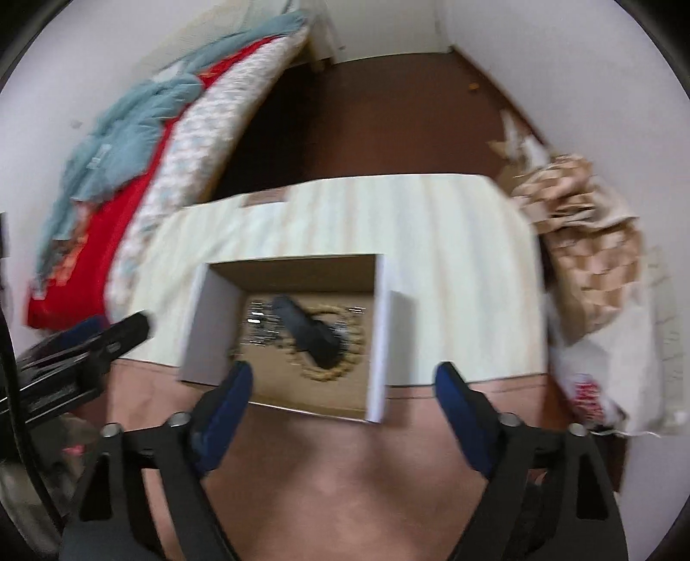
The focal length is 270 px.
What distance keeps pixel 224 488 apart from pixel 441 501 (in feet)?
0.75

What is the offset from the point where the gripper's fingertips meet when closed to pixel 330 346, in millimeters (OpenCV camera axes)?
(-12, 8, 92)

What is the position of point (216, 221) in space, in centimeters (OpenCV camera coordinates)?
(-19.6, -11.1, 36.8)

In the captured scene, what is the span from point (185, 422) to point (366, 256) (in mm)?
166

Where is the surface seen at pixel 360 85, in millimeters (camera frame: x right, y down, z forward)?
(109, -1289, 1278)

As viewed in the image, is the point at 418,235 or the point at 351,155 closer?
the point at 418,235

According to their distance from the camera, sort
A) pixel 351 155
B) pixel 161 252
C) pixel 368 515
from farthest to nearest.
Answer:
pixel 351 155
pixel 161 252
pixel 368 515

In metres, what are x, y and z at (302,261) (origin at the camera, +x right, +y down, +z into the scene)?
(-0.033, -0.026, 0.218)

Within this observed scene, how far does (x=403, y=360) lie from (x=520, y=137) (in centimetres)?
75.1

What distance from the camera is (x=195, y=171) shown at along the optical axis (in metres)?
0.49

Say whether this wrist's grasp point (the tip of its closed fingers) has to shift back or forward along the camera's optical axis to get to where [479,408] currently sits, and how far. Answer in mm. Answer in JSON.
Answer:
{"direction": "back", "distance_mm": 57}

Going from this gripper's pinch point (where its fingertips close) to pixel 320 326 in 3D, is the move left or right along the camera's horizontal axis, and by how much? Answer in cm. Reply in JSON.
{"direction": "left", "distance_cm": 2.0}

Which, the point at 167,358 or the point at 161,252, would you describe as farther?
the point at 161,252

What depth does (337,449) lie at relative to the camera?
21.3 cm

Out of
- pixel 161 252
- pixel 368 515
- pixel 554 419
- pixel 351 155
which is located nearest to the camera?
pixel 368 515

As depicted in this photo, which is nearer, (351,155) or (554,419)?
(554,419)

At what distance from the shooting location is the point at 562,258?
1.348 ft

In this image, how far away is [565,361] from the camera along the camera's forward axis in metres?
0.45

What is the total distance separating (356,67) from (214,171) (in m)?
1.67

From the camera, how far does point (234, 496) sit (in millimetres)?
211

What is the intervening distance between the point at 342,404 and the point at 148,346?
30.4 cm

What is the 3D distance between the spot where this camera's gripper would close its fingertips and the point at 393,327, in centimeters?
12.4

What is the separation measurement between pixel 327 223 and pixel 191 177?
1.324 ft

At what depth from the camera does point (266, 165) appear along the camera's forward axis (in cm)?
111.4

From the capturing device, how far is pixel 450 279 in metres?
0.25

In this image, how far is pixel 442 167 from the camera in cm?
87.3

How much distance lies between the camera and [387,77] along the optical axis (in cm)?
126.6
